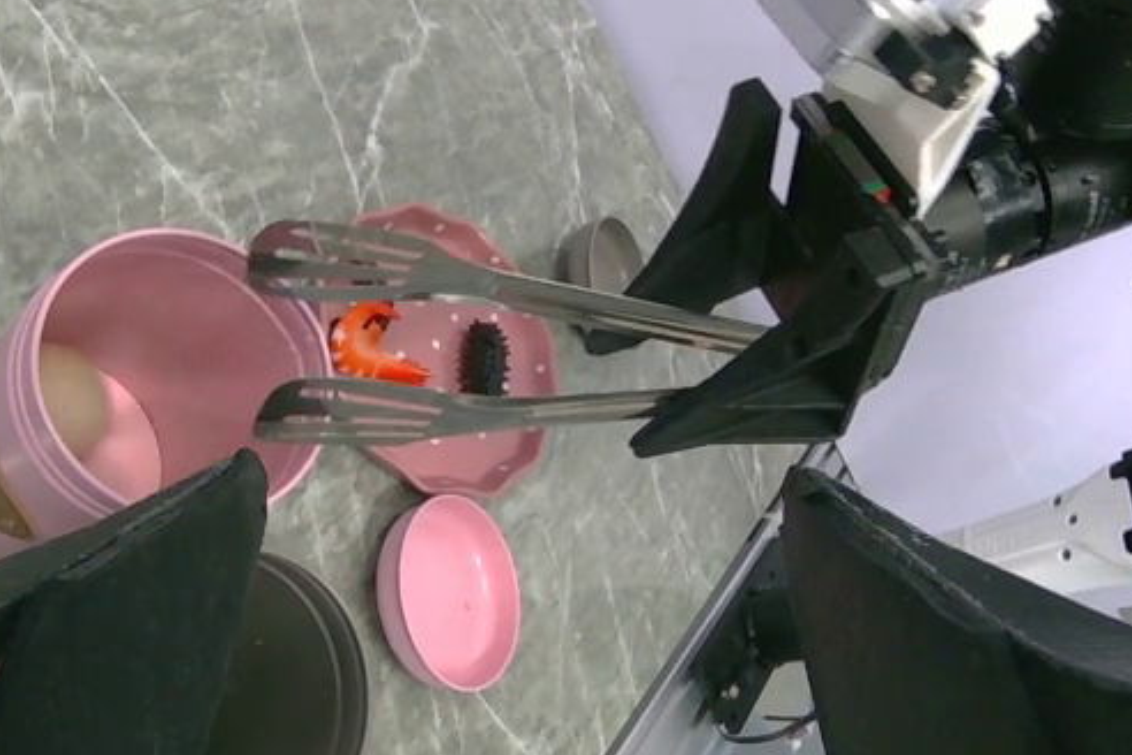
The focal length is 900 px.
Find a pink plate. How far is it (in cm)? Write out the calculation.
Position in the image: (445, 576)
Opposite edges: (448, 496), (448, 687)
Size in the image = 687 - 496 = 191 px
Actual size ~ 10.9 cm
Distance = focal length * actual size / size in the image = 900 * 10.9 / 191 = 51.4 cm
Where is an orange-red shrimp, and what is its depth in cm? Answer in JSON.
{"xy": [357, 334], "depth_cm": 52.0}
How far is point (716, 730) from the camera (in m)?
0.699
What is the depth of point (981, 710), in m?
0.078
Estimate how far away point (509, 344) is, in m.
0.641
